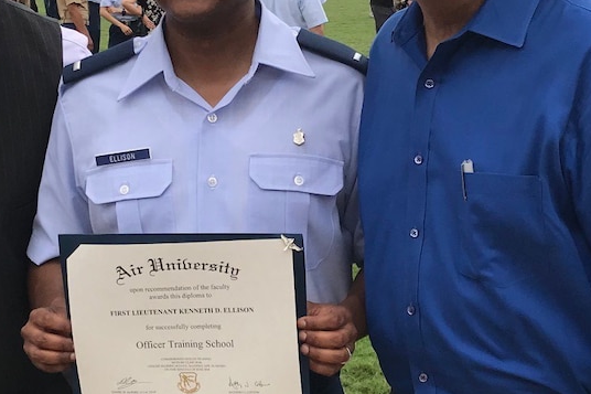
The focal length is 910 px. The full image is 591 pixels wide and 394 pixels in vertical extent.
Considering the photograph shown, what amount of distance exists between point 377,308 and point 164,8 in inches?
35.9

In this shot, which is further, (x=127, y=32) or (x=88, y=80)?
(x=127, y=32)

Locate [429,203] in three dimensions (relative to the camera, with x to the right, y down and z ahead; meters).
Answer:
(0.30, 0.01, 2.07)

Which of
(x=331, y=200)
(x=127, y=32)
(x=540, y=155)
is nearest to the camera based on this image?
(x=540, y=155)

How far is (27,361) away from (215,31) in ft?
3.14

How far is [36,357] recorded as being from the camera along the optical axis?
84.8 inches

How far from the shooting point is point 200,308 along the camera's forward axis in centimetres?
207

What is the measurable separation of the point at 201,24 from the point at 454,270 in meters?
0.86

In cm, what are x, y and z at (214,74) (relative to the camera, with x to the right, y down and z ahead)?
(-21, -32, 234)

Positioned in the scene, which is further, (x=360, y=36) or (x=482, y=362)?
(x=360, y=36)

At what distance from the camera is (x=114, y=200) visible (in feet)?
7.32

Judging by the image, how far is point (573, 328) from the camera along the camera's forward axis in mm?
2017

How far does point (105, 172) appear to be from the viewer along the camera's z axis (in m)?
2.24

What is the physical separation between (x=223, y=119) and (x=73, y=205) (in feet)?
1.42

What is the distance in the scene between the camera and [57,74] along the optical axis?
7.88 feet

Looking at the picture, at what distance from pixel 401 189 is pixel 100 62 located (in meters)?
0.84

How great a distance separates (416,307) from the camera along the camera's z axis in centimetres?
209

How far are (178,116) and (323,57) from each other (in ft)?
1.35

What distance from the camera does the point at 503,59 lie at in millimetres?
2034

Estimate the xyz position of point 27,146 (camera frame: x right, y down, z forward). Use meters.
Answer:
(-0.68, -0.13, 2.30)

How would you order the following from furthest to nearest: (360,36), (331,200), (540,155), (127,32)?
(360,36), (127,32), (331,200), (540,155)

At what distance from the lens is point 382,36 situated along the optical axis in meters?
2.40

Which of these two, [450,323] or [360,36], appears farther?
[360,36]
